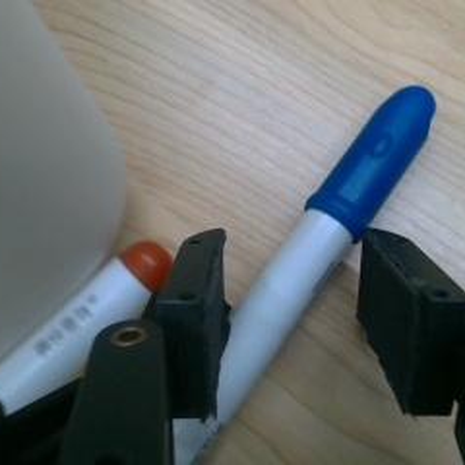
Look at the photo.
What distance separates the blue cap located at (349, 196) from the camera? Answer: 0.100 m or so.
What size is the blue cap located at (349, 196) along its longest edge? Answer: It comes to about 0.037 m.
